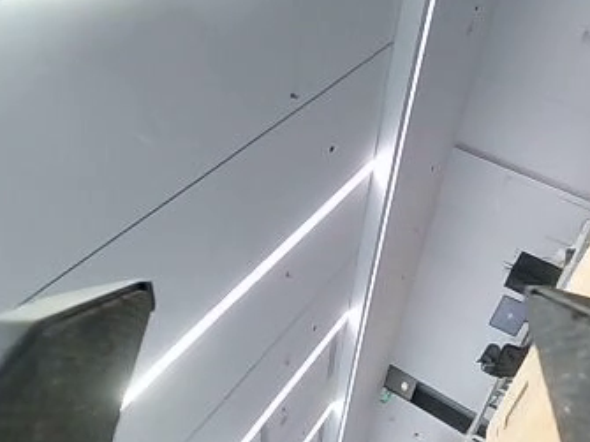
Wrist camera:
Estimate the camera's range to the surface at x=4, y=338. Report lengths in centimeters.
6.7 cm.
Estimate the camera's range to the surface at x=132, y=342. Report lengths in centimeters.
9.1 cm.
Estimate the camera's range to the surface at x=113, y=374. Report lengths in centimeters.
8.4 cm.
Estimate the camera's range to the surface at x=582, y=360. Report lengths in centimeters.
7.7 cm.
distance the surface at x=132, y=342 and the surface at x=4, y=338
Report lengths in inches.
1.0 in.
